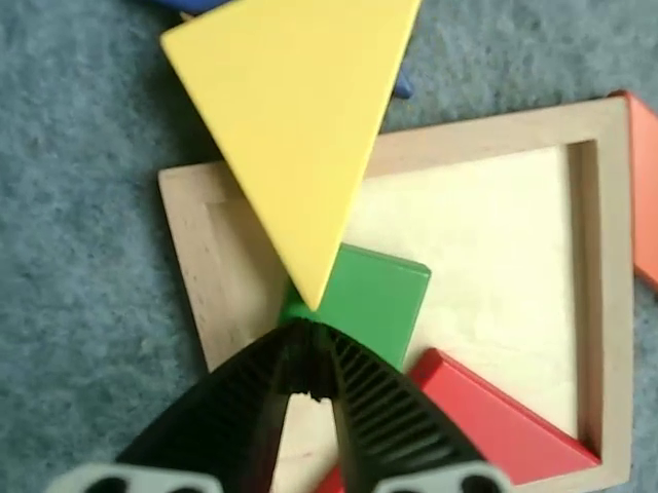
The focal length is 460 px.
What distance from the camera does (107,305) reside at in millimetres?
120

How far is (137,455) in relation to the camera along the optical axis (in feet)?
0.25

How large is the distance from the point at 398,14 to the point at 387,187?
0.04m

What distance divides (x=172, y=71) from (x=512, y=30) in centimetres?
8.7

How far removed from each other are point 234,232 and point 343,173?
1.36 inches

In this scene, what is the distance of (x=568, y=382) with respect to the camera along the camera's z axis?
0.15 meters

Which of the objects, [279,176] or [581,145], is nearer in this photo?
[279,176]

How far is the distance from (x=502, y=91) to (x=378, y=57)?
44 millimetres

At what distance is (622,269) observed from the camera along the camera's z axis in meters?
0.13

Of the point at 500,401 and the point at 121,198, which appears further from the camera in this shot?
the point at 500,401

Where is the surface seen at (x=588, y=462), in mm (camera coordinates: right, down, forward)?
(78, 68, 147)

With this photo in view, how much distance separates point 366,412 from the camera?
0.291 feet

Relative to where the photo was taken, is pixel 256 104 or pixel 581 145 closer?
pixel 256 104

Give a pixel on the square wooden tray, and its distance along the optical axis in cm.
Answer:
(197, 269), 11.4 cm

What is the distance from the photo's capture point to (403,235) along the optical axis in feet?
0.42

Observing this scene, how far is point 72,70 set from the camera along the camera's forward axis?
0.11 metres

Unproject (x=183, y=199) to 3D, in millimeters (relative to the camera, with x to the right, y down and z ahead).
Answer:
(-37, -11, 110)

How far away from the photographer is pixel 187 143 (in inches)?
4.53

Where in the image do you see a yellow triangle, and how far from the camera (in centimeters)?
(293, 123), 10.1 centimeters
